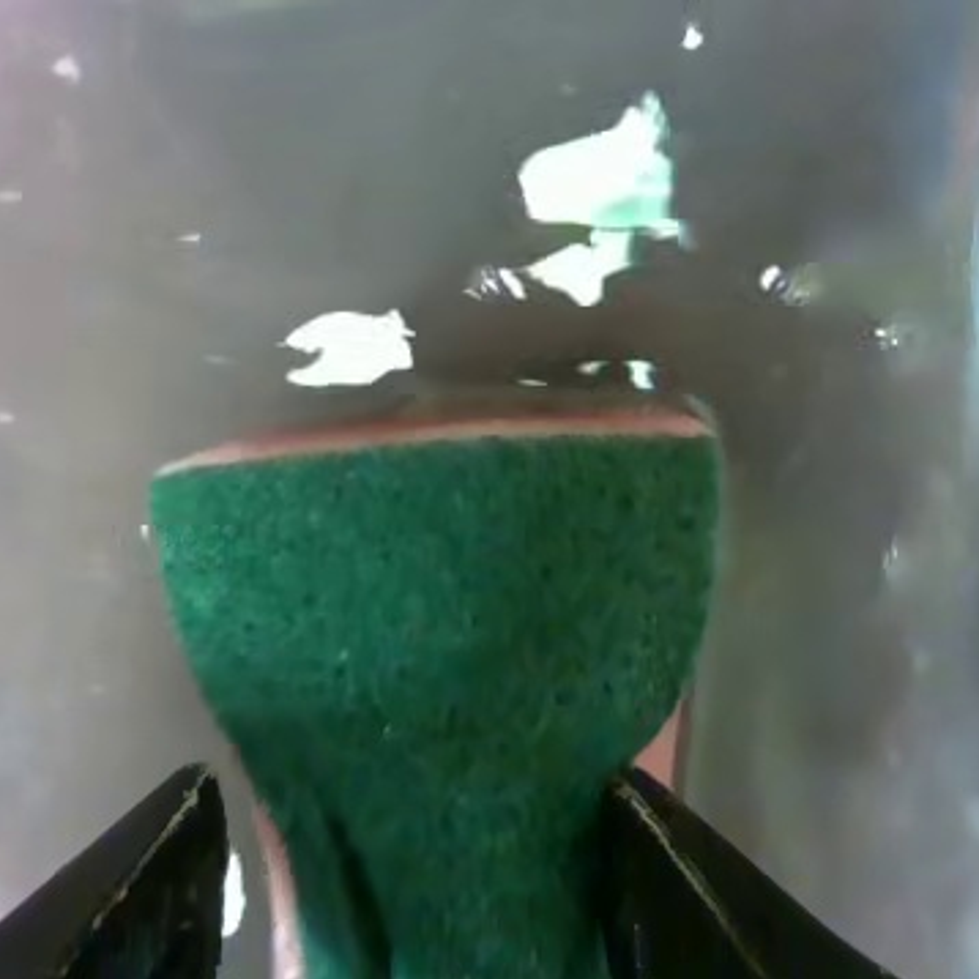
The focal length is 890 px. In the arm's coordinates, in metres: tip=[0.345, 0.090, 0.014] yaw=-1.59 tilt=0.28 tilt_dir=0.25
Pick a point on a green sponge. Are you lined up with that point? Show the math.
Green sponge: pixel (444, 572)
Spot straight below the gripper: (405, 814)
Offset right in the picture ≈ 0.004 m
Offset up in the picture ≈ 0.030 m
Picture right, in the arm's axes = (cos(yaw), sin(yaw)) = (cos(-1.59), sin(-1.59)) = (-0.019, -1.000)
Picture up, in the arm's axes = (-sin(yaw), cos(yaw)) = (1.000, -0.019)
Move = offset right × picture right + offset up × picture up = 0.004 × (-0.019, -1.000) + 0.030 × (1.000, -0.019) = (0.030, -0.005) m
New position = tip + move = (0.345, 0.090) + (0.030, -0.005) = (0.375, 0.085) m
Length of the move = √(0.030² + (-0.005)²) = 0.030 m
Lined up (within 0.02 m)? 0.030 ≥ 0.02, so no
